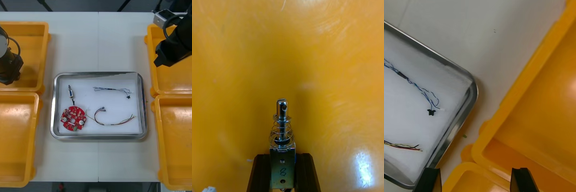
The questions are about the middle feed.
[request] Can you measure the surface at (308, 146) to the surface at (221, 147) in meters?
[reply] 0.055 m
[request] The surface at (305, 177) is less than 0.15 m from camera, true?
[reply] Yep
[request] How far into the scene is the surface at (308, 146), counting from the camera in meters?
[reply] 0.102 m
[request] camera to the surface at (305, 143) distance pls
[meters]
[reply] 0.101 m
